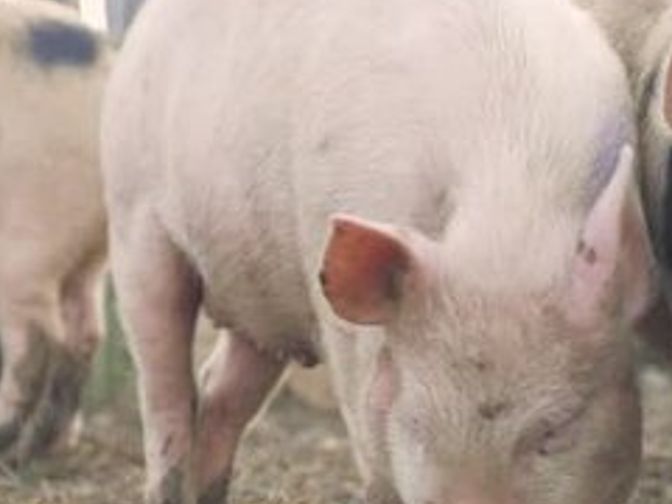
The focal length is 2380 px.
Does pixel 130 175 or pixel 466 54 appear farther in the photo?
pixel 130 175

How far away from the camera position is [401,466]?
12.4 ft

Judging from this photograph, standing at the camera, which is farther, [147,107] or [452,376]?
[147,107]

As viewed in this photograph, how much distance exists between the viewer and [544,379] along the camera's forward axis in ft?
12.0

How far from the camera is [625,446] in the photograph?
3.84 meters

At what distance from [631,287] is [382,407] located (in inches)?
17.6

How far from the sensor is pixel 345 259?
3639 millimetres

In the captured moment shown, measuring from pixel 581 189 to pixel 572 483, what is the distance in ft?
1.57

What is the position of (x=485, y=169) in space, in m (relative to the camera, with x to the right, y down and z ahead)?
(0.24, -0.13, 3.81)

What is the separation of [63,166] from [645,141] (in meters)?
2.71

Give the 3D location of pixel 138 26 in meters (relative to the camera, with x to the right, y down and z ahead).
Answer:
(-0.42, -0.48, 5.06)

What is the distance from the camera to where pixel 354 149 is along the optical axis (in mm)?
4014

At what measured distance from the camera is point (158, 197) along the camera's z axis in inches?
190

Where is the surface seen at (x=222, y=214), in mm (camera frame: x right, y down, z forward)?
(-214, -71, 4491)

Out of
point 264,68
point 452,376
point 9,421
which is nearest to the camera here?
point 452,376

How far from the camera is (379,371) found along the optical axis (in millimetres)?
3857

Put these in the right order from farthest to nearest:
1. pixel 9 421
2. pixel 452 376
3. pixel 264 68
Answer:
pixel 9 421, pixel 264 68, pixel 452 376

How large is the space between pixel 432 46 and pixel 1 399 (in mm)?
3036

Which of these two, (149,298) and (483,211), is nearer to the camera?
(483,211)

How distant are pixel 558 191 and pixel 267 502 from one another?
2108 mm

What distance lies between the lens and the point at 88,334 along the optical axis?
6927mm

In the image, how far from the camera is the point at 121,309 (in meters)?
5.09

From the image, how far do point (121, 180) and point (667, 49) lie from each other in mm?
1291
